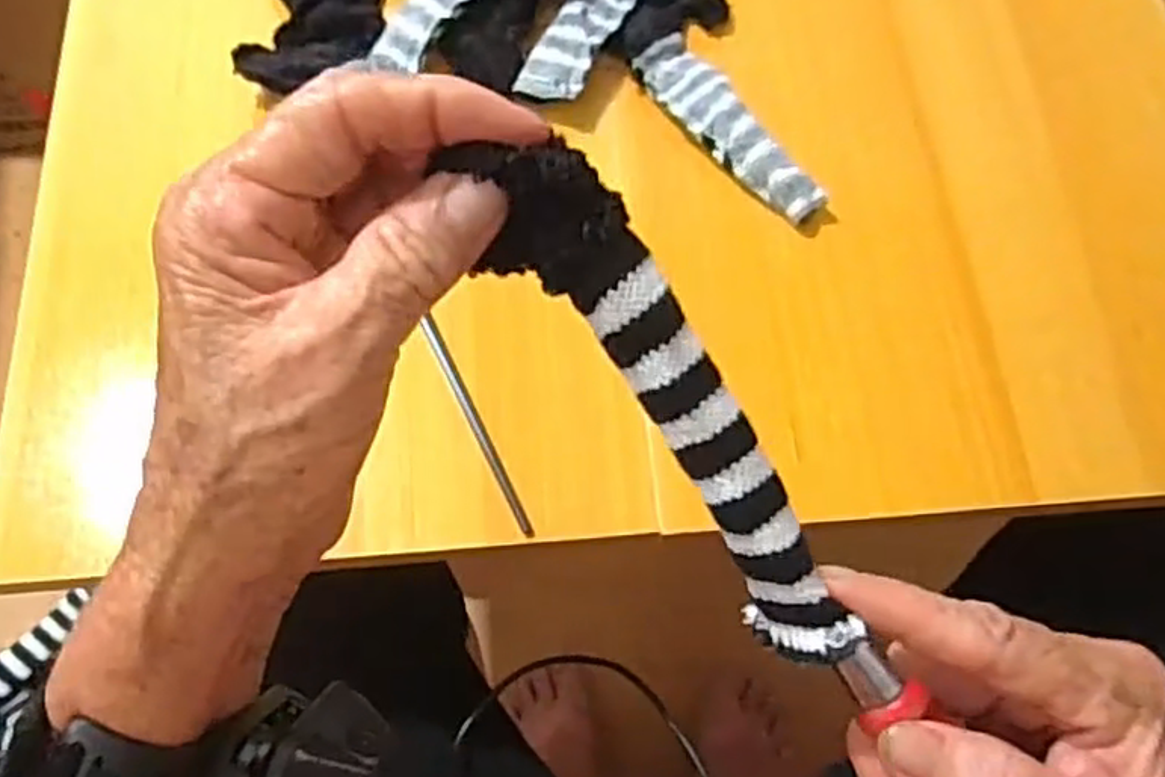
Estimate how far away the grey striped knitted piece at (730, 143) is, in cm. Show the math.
Edges: (647, 47), (819, 219)
True size ≈ 12.1 cm
Size in pixels = √((819 - 647)² + (219 - 47)²) = 243 px
Focal length ≈ 970 px
Distance = focal length × true size / size in pixels = 970 × 12.1 / 243 = 48.3 cm
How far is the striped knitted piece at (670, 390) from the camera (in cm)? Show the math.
Edges: (473, 144), (859, 648)
True size ≈ 15.9 cm
Size in pixels = √((859 - 473)² + (648 - 144)²) = 635 px
Distance = focal length × true size / size in pixels = 970 × 15.9 / 635 = 24.3 cm
